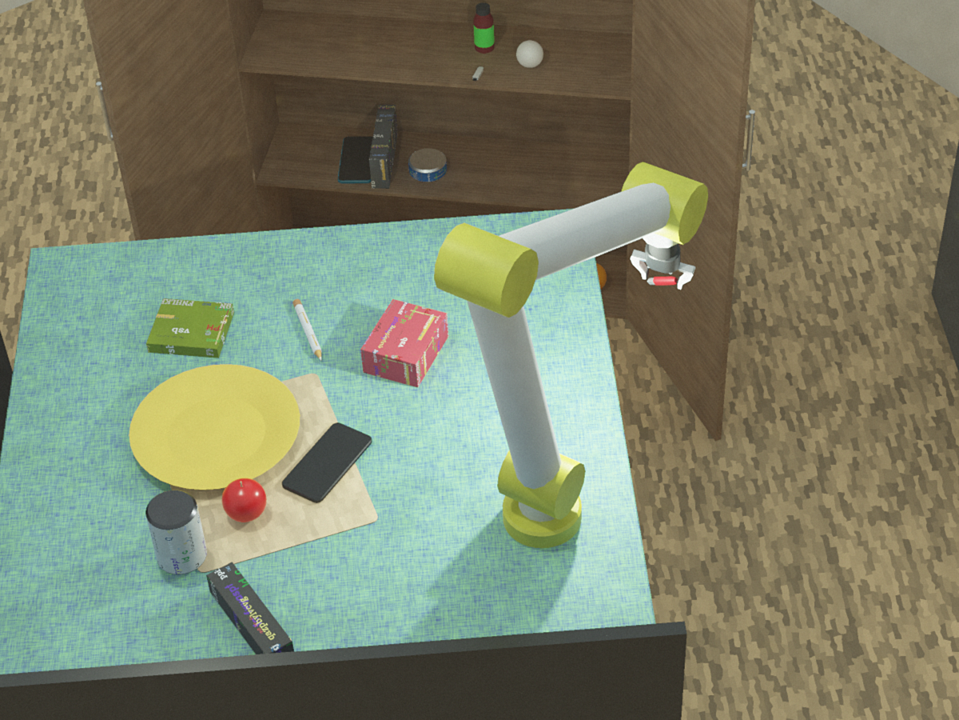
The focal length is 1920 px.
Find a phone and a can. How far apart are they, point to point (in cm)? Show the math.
Phone: pixel (327, 462), depth ≈ 293.0 cm
Can: pixel (176, 532), depth ≈ 272.6 cm
Difference in the image plane ≈ 21.7 cm
Depth difference = 293.0 − 272.6 = 20.4 cm
Straight-line distance = √(difference in the image plane² + depth difference²) = √(21.7² + 20.4²) = 29.8 cm
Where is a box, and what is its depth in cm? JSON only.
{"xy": [248, 611], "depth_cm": 269.6}
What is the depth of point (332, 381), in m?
3.067
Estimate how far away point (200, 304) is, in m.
3.173
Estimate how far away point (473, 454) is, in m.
2.945
